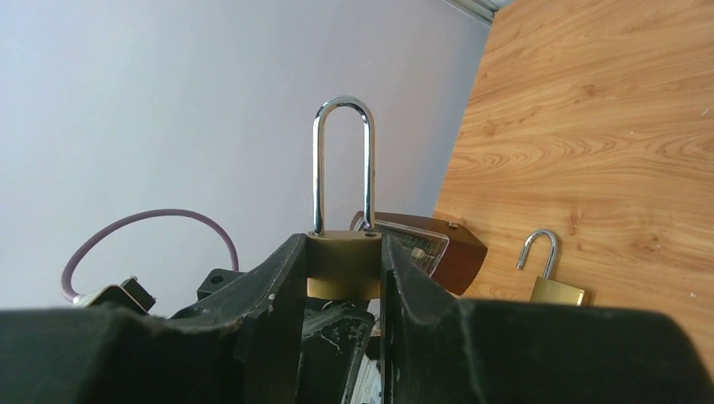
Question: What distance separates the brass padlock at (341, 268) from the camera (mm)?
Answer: ~138mm

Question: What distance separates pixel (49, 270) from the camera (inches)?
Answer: ~24in

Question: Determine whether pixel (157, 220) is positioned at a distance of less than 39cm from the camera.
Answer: No

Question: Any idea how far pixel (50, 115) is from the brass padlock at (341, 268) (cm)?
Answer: ~68cm

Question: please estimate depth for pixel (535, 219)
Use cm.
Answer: ~49cm

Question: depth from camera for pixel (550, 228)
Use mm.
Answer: ~462mm

